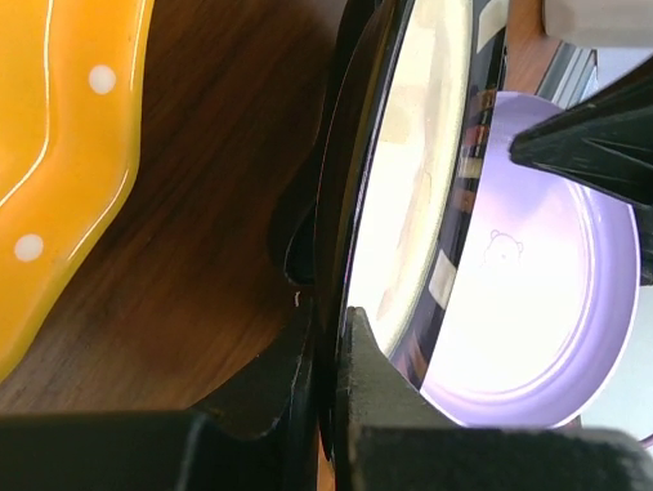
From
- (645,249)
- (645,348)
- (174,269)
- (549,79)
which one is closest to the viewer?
(174,269)

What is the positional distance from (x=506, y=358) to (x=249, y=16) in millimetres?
242

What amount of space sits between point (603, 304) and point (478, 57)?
0.19 m

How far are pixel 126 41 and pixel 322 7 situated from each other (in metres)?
0.13

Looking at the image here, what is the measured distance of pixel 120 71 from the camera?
0.12 metres

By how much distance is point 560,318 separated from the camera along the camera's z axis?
0.32 metres

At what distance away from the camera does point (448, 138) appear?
0.23 metres

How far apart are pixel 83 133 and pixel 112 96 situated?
0.01 meters

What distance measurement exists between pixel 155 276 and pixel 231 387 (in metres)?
0.11

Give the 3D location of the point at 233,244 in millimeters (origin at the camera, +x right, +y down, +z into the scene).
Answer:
(-38, -1, 212)

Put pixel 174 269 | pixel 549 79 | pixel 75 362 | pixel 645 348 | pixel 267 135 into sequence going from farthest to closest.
1. pixel 645 348
2. pixel 549 79
3. pixel 267 135
4. pixel 174 269
5. pixel 75 362

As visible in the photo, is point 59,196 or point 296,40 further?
point 296,40

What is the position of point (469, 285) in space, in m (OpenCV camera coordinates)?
(0.091, 0.025, 0.315)

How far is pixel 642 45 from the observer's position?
1.370ft

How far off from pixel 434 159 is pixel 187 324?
4.87 inches

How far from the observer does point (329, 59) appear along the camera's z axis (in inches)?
9.19

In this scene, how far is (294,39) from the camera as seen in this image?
8.45 inches

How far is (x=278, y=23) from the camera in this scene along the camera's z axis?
0.21 meters

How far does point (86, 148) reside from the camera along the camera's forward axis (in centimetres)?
12.2

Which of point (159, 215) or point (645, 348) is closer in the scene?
point (159, 215)

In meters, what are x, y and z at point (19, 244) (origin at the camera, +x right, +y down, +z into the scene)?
(-0.069, 0.000, 0.117)

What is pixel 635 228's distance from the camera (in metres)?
0.31

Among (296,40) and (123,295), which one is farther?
(296,40)
